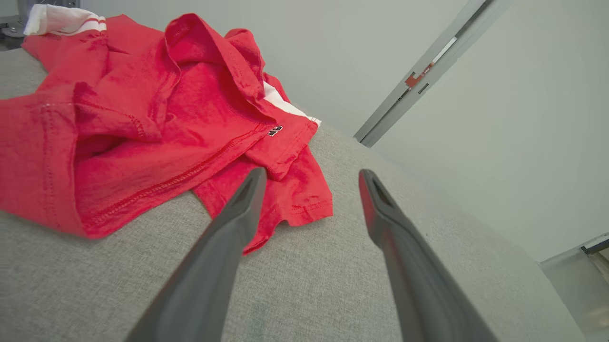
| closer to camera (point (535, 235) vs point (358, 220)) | Point (358, 220) |
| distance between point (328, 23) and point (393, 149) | 44 centimetres |
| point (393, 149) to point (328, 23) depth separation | 18 centimetres |
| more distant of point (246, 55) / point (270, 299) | Point (246, 55) |
